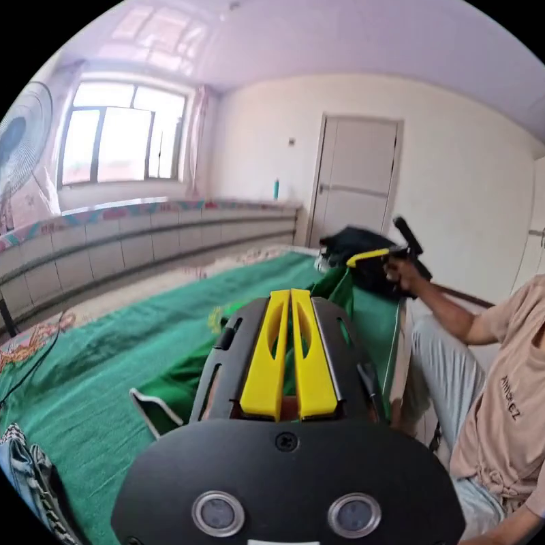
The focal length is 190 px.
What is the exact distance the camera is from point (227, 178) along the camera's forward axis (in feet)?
10.964

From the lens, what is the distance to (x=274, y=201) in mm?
2474

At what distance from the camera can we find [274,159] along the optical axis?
2874mm

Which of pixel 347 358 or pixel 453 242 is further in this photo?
pixel 453 242

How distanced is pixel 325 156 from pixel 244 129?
159.6 cm

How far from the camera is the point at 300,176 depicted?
277.9cm

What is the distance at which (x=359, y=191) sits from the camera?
8.037 feet

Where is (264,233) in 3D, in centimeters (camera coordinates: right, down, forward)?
(-10.2, -48.9, 238.8)

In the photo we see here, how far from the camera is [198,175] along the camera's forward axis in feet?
10.874

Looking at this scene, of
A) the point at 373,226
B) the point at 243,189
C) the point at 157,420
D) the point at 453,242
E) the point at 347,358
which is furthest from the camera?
the point at 243,189

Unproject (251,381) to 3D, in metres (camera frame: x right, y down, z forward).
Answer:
(-0.009, 0.041, 0.066)

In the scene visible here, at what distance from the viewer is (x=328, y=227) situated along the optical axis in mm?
2794

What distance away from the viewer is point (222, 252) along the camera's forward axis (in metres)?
1.854

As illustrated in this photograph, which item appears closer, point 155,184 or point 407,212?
point 407,212

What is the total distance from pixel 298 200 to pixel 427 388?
9.535ft

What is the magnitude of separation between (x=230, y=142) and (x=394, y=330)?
12.703 feet

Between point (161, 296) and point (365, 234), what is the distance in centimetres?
103.1

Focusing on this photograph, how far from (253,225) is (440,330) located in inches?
78.44

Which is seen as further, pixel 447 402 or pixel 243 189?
pixel 243 189

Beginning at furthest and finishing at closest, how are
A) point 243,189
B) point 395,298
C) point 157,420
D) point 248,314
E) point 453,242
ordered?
point 243,189, point 453,242, point 395,298, point 157,420, point 248,314

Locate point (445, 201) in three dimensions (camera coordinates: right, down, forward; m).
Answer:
(2.123, -0.970, 1.707)

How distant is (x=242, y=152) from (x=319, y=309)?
12.229 feet

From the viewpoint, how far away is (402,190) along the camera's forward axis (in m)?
2.046
